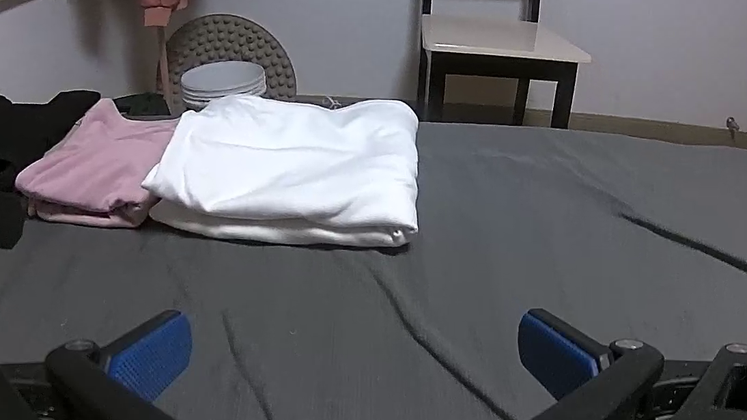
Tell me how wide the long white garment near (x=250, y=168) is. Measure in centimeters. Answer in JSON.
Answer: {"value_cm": 21.9}
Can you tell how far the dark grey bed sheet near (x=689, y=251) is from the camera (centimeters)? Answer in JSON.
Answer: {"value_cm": 37.8}
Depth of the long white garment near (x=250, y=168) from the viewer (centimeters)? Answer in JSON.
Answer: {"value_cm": 42.5}
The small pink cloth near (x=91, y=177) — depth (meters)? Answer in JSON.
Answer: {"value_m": 0.395}
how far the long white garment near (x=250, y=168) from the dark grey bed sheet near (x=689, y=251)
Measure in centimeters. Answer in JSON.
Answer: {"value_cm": 39.5}
